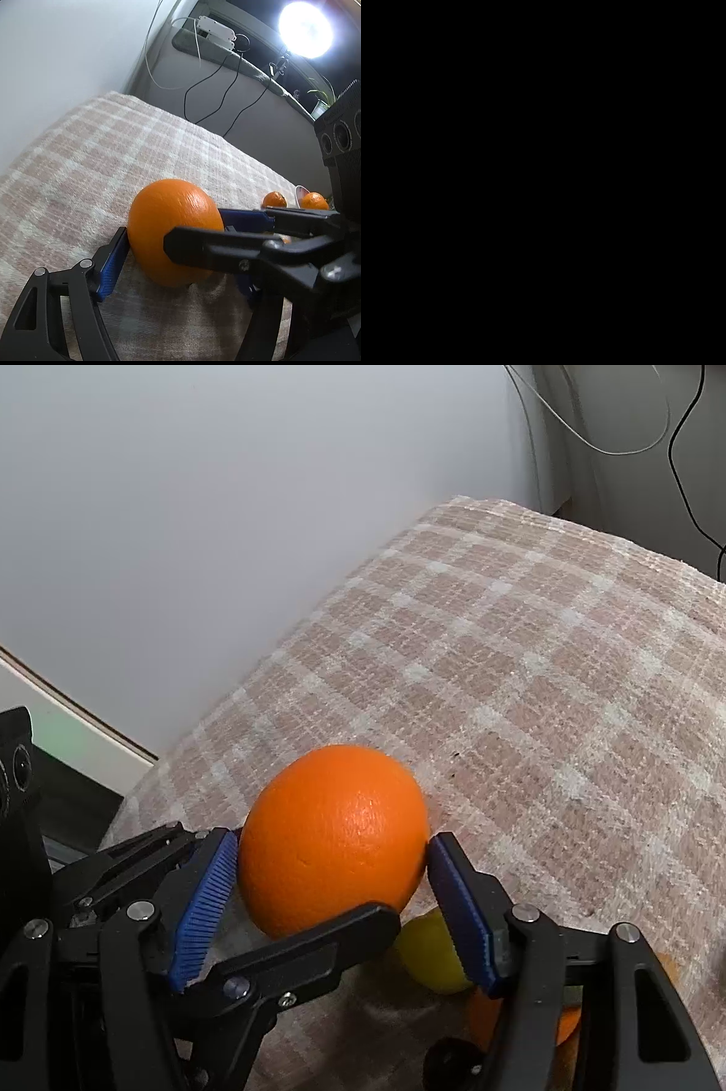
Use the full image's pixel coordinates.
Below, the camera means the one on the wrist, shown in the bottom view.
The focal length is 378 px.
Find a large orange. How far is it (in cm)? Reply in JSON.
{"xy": [332, 839], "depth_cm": 10.2}
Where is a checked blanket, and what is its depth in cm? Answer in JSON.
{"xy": [571, 697], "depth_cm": 14.3}
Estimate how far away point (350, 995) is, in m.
0.125
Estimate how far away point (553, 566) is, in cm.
18.0
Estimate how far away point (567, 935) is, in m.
0.068
